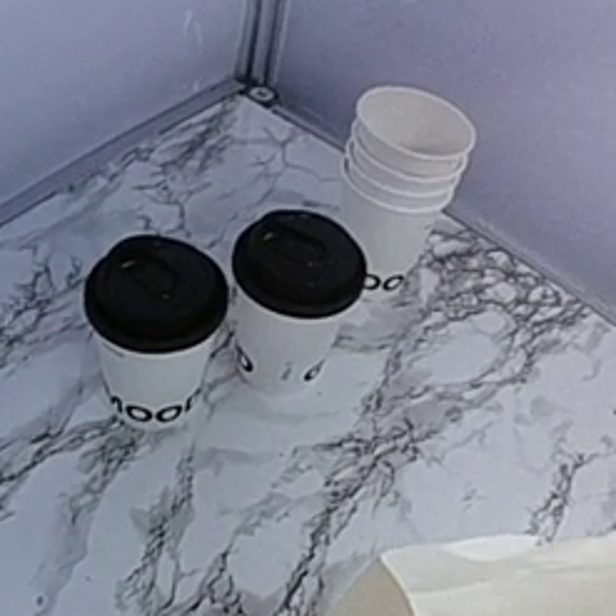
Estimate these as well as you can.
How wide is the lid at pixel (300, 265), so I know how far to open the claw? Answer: Something like 86 mm.
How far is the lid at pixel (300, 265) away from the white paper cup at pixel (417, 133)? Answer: The distance is about 156 mm.
